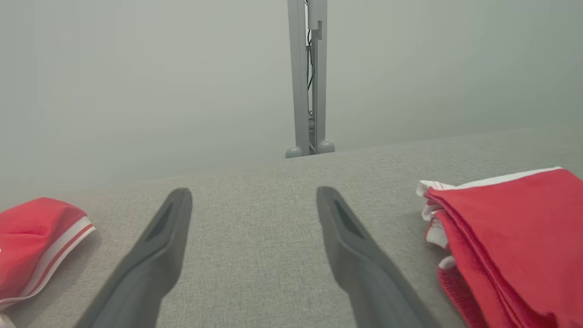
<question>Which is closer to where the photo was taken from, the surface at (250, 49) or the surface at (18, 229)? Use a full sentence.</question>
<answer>The surface at (250, 49) and the surface at (18, 229) differ in depth, and the closer of them is the surface at (18, 229).</answer>
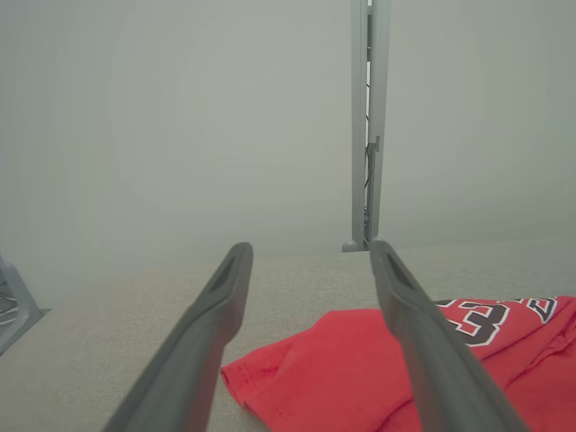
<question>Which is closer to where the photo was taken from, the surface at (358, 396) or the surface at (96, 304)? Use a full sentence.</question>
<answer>The surface at (358, 396) and the surface at (96, 304) differ in depth, and the closer of them is the surface at (358, 396).</answer>
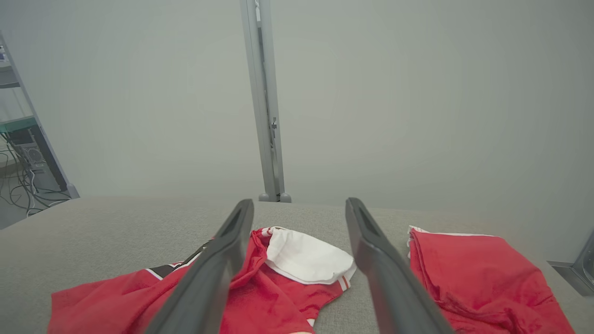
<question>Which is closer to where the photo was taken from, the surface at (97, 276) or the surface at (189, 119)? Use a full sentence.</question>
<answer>The surface at (97, 276) and the surface at (189, 119) differ in depth, and the closer of them is the surface at (97, 276).</answer>
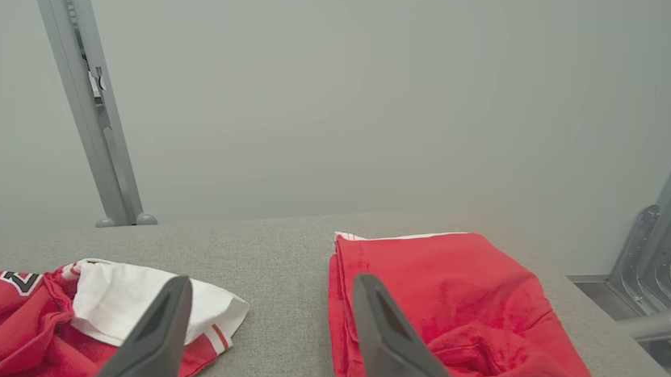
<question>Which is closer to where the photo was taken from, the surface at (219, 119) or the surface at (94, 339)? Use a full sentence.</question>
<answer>The surface at (219, 119) and the surface at (94, 339) differ in depth, and the closer of them is the surface at (94, 339).</answer>
